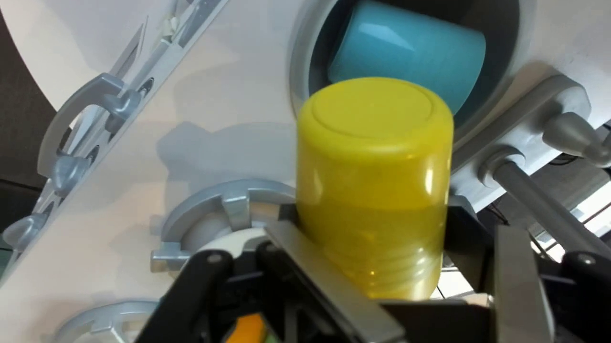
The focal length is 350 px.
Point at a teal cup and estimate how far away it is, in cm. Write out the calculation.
Position in the image: (410, 55)
Endpoints: (341, 38), (478, 75)
Apparent span = √((478 − 341)² + (75 − 38)²) = 142 px
Physical span ≈ 8.8 cm
Depth = focal length × physical span / apparent span = 350 × 8.8 / 142 = 21.7 cm
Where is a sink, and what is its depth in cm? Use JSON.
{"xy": [305, 53], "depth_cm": 19.5}
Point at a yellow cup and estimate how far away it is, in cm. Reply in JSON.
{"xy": [374, 157], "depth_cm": 11.0}
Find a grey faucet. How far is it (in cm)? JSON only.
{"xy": [520, 124], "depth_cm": 26.0}
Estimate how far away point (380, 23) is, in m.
0.202
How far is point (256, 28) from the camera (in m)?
0.181
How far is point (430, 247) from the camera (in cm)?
13.4
